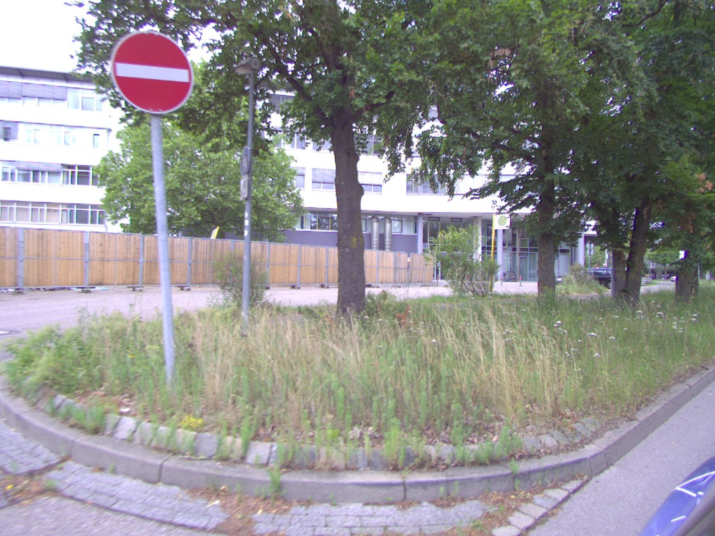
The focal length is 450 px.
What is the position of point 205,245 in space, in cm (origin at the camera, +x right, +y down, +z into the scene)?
(-659, -94, 1926)

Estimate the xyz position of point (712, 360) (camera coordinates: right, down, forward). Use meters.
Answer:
(5.19, 1.31, 7.06)

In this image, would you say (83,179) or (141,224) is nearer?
(141,224)

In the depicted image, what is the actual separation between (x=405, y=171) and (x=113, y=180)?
21138 millimetres

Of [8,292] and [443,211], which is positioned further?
[443,211]

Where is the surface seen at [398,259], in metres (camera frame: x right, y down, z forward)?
(2.60, -0.56, 29.51)

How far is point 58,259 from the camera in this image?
15.3 metres

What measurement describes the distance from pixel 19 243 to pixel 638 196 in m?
17.9

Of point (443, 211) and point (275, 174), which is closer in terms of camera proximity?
point (275, 174)

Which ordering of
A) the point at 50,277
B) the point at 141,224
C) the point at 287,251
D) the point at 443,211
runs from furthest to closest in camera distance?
the point at 443,211 → the point at 141,224 → the point at 287,251 → the point at 50,277

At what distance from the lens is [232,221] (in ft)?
115

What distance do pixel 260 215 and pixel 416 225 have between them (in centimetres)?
1996

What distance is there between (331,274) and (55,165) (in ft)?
104

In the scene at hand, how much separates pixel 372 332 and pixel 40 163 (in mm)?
44825

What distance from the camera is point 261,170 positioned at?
29.9m

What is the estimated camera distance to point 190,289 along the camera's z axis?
18877 millimetres

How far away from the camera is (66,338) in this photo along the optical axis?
388 cm

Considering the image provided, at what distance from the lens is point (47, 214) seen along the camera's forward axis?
3994cm

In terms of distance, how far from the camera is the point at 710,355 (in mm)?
7151

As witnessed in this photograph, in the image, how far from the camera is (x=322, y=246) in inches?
1716

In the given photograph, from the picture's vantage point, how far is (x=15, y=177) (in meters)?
39.1

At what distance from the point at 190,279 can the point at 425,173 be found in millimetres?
10728

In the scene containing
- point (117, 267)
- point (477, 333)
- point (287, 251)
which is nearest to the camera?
point (477, 333)
